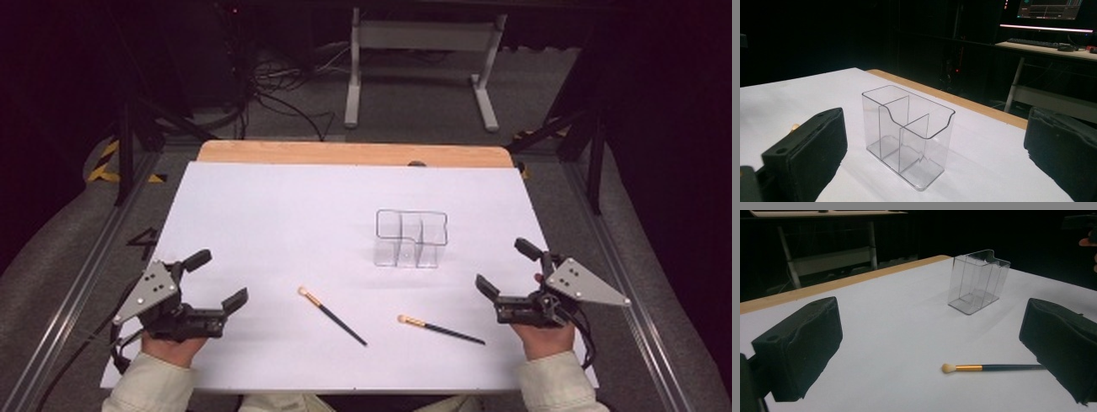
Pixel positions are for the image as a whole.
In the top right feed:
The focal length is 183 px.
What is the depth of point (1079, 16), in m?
1.244
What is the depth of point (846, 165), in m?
0.274
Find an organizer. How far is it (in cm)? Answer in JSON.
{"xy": [908, 135], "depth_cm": 21.8}
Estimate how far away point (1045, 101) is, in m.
1.457
